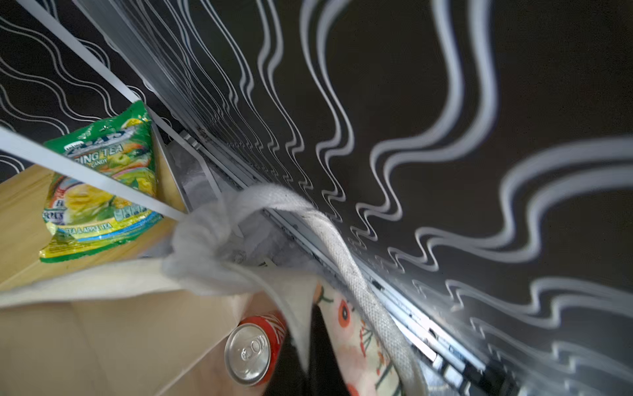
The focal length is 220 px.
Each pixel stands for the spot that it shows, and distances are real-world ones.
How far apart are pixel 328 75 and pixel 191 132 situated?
52.1 cm

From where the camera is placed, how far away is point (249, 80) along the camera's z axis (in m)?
0.157

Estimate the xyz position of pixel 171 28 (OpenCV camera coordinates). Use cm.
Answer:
(-11.9, -13.7, 19.8)

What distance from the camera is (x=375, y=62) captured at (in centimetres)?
7.3

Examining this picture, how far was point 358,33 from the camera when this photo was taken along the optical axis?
7.0 cm

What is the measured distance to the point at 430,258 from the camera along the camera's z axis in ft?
0.517

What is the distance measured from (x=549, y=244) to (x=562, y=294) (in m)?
0.032

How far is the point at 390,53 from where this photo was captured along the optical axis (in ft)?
0.219

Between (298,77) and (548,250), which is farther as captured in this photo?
(298,77)

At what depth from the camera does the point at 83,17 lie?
0.324m

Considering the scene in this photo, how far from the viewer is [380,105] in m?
0.085

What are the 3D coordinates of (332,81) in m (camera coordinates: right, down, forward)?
(0.011, -0.044, 0.094)

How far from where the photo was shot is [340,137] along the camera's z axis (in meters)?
0.124

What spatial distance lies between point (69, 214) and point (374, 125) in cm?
31.9

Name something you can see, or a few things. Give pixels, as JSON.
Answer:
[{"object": "knot", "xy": [206, 247]}, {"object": "red soda can", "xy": [255, 349]}]

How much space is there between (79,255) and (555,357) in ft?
1.362

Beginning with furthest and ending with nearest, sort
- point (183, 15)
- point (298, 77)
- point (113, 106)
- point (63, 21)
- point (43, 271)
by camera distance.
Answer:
point (113, 106) → point (63, 21) → point (43, 271) → point (183, 15) → point (298, 77)

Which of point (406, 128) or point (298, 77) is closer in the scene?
point (406, 128)
